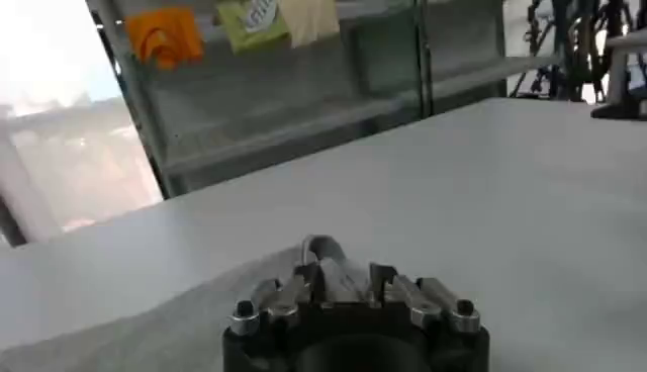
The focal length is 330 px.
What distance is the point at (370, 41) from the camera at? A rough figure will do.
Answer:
150 cm
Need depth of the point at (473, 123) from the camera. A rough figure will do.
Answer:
66 cm
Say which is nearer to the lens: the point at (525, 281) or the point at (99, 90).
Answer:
the point at (525, 281)
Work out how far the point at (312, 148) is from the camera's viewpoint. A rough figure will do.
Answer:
159 cm
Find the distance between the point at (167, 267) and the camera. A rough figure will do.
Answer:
37 cm
